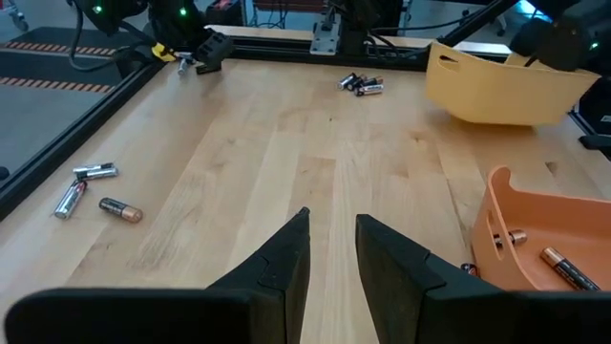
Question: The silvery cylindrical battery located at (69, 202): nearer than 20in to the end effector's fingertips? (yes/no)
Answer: yes

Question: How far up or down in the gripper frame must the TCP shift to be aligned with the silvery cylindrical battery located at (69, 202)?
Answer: 3.4in down

